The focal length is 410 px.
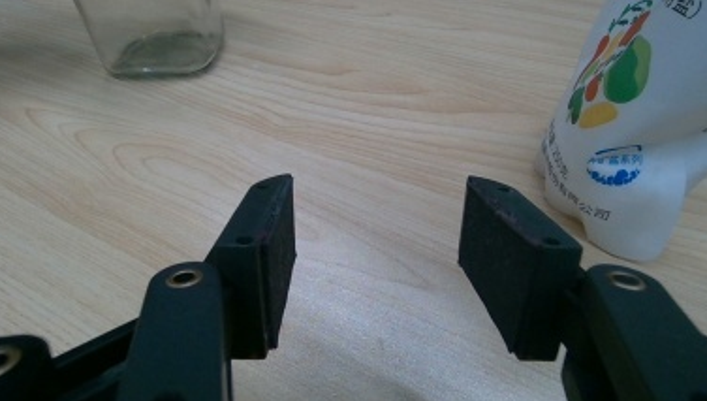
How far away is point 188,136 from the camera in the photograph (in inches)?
8.58

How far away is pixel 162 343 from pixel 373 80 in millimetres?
231

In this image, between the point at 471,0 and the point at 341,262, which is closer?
the point at 341,262

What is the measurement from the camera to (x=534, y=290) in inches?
2.94

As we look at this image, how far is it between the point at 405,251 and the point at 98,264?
0.402 ft

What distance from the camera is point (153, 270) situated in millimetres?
159

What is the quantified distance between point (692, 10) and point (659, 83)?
0.067 feet

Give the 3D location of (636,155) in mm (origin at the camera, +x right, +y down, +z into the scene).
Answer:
(97, -15, 141)

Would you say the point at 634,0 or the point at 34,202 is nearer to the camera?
the point at 634,0

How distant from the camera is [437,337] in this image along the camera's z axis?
0.141 m

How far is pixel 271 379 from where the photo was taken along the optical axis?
131mm

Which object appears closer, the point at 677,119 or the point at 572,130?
the point at 677,119

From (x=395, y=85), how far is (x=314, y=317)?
16.3cm

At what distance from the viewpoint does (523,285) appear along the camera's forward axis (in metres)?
0.076

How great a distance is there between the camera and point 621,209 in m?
0.150

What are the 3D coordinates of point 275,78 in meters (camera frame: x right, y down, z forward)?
(-0.050, -0.079, 0.261)

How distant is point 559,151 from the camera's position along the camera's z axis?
0.536 feet

